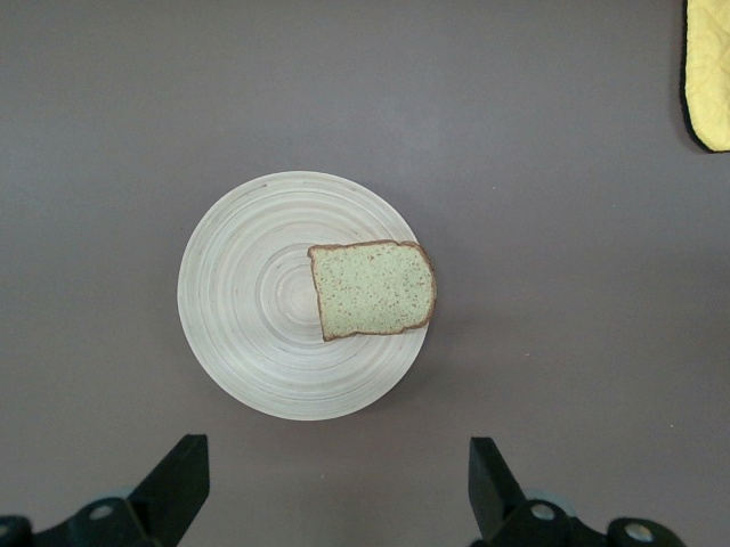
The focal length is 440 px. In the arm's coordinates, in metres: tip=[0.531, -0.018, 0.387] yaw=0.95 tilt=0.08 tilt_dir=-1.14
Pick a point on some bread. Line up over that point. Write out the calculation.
Bread: at (373, 285)
Going straight down, the gripper lands at: (371, 285)
Error right in the picture ≈ 0.002 m
Error up in the picture ≈ -0.001 m
Picture right, in the arm's axes = (cos(yaw), sin(yaw)) = (cos(0.95), sin(0.95)) = (0.582, 0.813)
Picture up, in the arm's axes = (-sin(yaw), cos(yaw)) = (-0.813, 0.582)
Move = error right · picture right + error up · picture up = 0.002 · (0.582, 0.813) + (-0.001) · (-0.813, 0.582) = (0.002, 0.001) m
New position = tip + move = (0.531, -0.018) + (0.002, 0.001) = (0.533, -0.017) m
Length of the move = √(0.002² + 0.001²) = 0.002 m
Lined up before moving (within 0.02 m)? 0.002 < 0.02, so yes
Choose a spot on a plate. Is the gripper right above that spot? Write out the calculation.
Plate: at (246, 296)
Going straight down, the gripper lands at: (371, 285)
Error right in the picture ≈ -0.157 m
Error up in the picture ≈ -0.019 m
Picture right, in the arm's axes = (cos(yaw), sin(yaw)) = (cos(0.95), sin(0.95)) = (0.582, 0.813)
Picture up, in the arm's axes = (-sin(yaw), cos(yaw)) = (-0.813, 0.582)
Move = error right · picture right + error up · picture up = -0.157 · (0.582, 0.813) + (-0.019) · (-0.813, 0.582) = (-0.076, -0.139) m
New position = tip + move = (0.531, -0.018) + (-0.076, -0.139) = (0.455, -0.157) m
Length of the move = √((-0.076)² + (-0.139)²) = 0.158 m
Lined up (within 0.02 m)? 0.158 ≥ 0.02, so no
